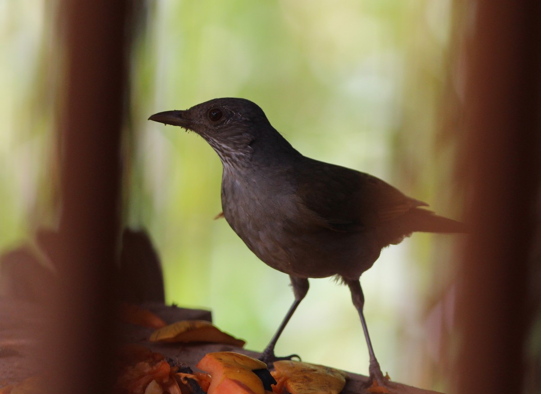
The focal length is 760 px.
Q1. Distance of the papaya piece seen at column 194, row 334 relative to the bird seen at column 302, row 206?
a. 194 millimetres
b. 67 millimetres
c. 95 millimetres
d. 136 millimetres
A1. c.

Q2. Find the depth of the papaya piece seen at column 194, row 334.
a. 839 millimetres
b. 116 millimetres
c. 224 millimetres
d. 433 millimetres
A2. d.

